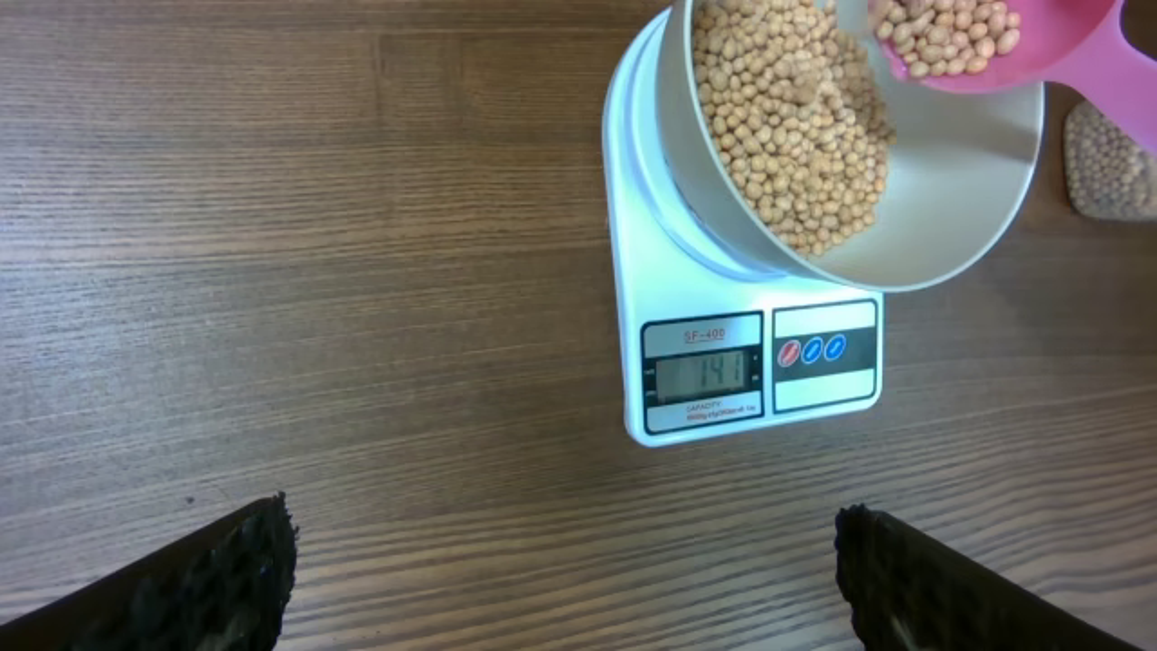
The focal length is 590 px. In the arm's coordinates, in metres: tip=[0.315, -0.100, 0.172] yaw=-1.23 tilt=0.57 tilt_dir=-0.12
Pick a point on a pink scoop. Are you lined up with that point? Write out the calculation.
Pink scoop: pixel (1074, 51)
Going straight down, the gripper lands at: (468, 416)
Offset right in the picture ≈ 0.172 m
Offset up in the picture ≈ 0.126 m
Picture right, in the arm's axes = (cos(yaw), sin(yaw)) = (cos(-1.23), sin(-1.23)) = (0.334, -0.942)
Picture up, in the arm's axes = (-sin(yaw), cos(yaw)) = (0.942, 0.334)
Move = offset right × picture right + offset up × picture up = 0.172 × (0.334, -0.942) + 0.126 × (0.942, 0.334) = (0.176, -0.120) m
New position = tip + move = (0.315, -0.100) + (0.176, -0.120) = (0.491, -0.220) m
Length of the move = √(0.176² + (-0.120)²) = 0.213 m
Lined up (within 0.02 m)? 0.213 ≥ 0.02, so no
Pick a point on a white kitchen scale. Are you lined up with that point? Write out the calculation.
White kitchen scale: pixel (749, 340)
Going straight down, the gripper lands at: (468, 416)
Offset right in the picture ≈ 0.135 m
Offset up in the picture ≈ 0.037 m
Picture right, in the arm's axes = (cos(yaw), sin(yaw)) = (cos(-1.23), sin(-1.23)) = (0.334, -0.942)
Picture up, in the arm's axes = (-sin(yaw), cos(yaw)) = (0.942, 0.334)
Move = offset right × picture right + offset up × picture up = 0.135 × (0.334, -0.942) + 0.037 × (0.942, 0.334) = (0.080, -0.115) m
New position = tip + move = (0.315, -0.100) + (0.080, -0.115) = (0.395, -0.215) m
Length of the move = √(0.080² + (-0.115)²) = 0.140 m
Lined up (within 0.02 m)? 0.140 ≥ 0.02, so no
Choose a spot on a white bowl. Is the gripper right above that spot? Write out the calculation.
White bowl: pixel (962, 156)
Going straight down, the gripper lands at: (468, 416)
Offset right in the picture ≈ 0.211 m
Offset up in the picture ≈ 0.120 m
Picture right, in the arm's axes = (cos(yaw), sin(yaw)) = (cos(-1.23), sin(-1.23)) = (0.334, -0.942)
Picture up, in the arm's axes = (-sin(yaw), cos(yaw)) = (0.942, 0.334)
Move = offset right × picture right + offset up × picture up = 0.211 × (0.334, -0.942) + 0.120 × (0.942, 0.334) = (0.184, -0.159) m
New position = tip + move = (0.315, -0.100) + (0.184, -0.159) = (0.499, -0.259) m
Length of the move = √(0.184² + (-0.159)²) = 0.243 m
Lined up (within 0.02 m)? 0.243 ≥ 0.02, so no
